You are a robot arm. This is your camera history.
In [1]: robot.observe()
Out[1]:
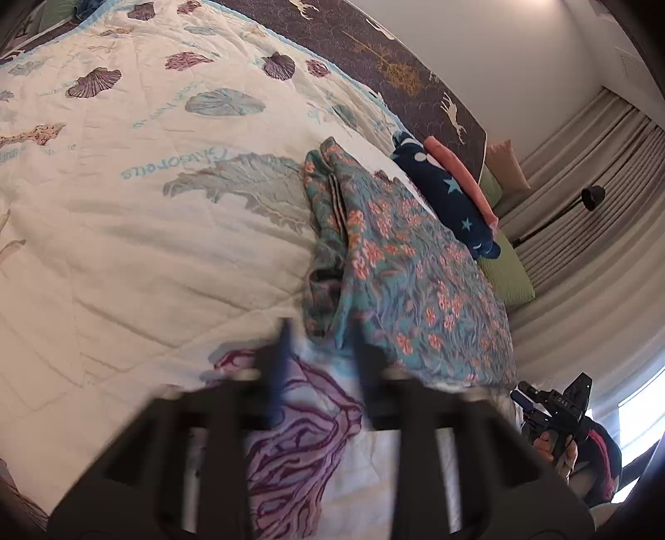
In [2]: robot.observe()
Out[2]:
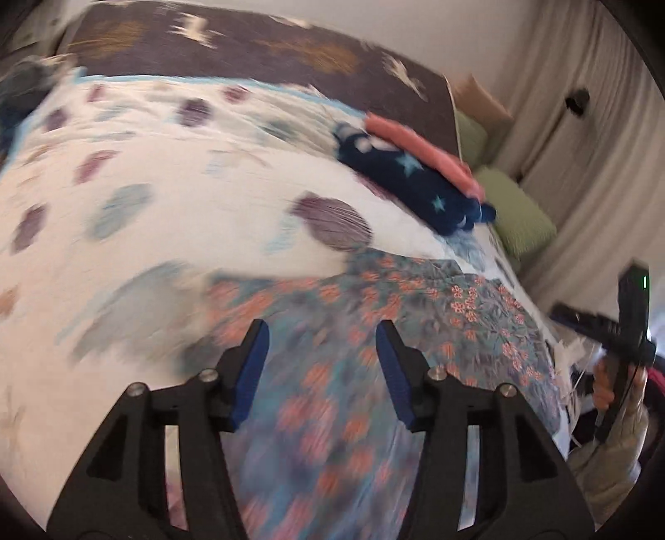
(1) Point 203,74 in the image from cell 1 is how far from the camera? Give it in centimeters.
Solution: 30.3
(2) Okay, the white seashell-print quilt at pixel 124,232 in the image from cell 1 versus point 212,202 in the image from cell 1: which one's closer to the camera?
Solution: white seashell-print quilt at pixel 124,232 in the image from cell 1
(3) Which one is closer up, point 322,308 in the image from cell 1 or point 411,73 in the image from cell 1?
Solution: point 322,308 in the image from cell 1
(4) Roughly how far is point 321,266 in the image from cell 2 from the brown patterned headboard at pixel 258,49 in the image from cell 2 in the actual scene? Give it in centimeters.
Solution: 94.5
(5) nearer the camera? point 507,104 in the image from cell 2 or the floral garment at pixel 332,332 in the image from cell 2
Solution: floral garment at pixel 332,332 in the image from cell 2
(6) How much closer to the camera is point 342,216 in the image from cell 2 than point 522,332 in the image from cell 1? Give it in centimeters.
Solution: 71.3
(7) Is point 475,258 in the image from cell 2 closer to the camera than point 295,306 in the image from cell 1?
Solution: No
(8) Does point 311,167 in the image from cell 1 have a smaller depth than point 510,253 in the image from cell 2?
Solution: Yes
